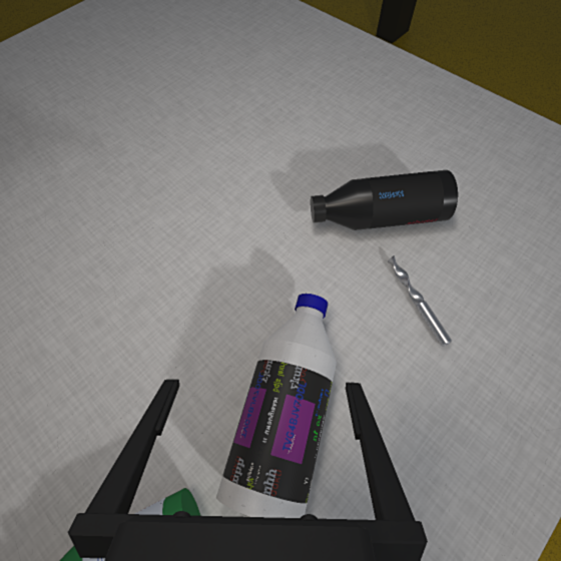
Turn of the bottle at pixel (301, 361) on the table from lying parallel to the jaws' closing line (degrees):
76
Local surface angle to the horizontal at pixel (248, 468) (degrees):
22
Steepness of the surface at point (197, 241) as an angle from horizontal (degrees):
0
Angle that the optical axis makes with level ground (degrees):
64
